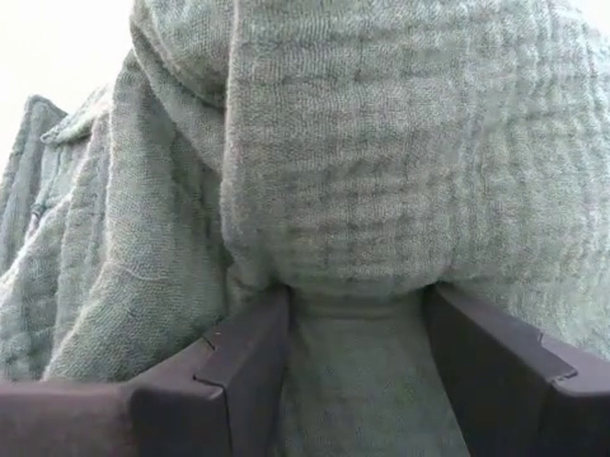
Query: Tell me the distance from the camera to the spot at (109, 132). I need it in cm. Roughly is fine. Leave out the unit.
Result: 11
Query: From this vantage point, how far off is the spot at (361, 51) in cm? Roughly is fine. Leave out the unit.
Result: 8
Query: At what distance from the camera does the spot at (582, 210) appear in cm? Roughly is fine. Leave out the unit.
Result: 9
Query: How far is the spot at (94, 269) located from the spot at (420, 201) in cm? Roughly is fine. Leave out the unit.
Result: 8
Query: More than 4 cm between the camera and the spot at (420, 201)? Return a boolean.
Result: True
